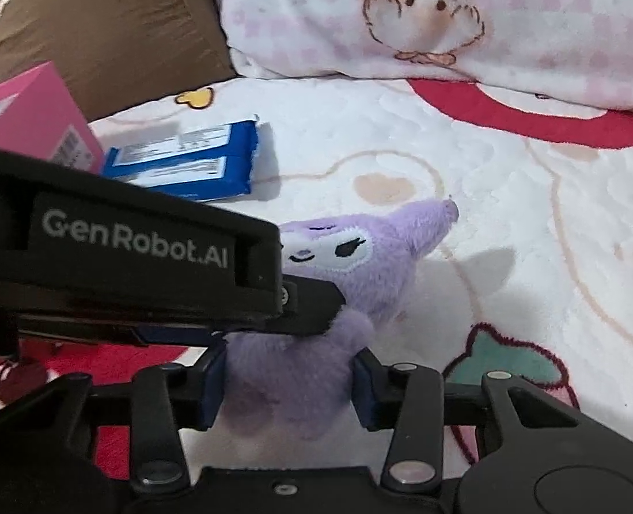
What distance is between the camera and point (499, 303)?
0.190 m

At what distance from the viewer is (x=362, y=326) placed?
4.74 inches

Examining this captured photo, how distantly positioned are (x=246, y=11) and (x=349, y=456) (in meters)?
0.335

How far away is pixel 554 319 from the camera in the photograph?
0.178 meters

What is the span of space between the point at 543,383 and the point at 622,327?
0.053 meters

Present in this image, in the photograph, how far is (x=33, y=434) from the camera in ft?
0.191

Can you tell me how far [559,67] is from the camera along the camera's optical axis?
266mm

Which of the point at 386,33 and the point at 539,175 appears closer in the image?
the point at 539,175

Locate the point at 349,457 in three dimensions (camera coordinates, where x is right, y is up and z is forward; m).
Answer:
(0.014, -0.080, 0.160)

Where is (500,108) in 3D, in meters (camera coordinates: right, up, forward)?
(0.133, 0.106, 0.280)

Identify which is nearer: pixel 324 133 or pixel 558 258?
pixel 558 258

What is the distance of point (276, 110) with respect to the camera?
322 mm

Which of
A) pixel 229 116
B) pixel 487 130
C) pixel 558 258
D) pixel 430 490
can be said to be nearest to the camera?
pixel 430 490

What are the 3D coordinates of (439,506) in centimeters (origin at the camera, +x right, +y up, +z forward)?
(1.8, -3.5, 5.3)

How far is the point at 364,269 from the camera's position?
123 millimetres

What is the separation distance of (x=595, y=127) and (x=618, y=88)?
0.043 meters

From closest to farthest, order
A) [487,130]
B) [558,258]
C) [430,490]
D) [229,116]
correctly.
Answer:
1. [430,490]
2. [558,258]
3. [487,130]
4. [229,116]

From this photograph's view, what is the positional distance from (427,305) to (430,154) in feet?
0.359

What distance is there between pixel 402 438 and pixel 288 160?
0.775 feet

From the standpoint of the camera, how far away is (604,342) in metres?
0.165

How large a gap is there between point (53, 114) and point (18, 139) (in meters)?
0.043

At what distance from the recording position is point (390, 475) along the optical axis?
0.194 feet
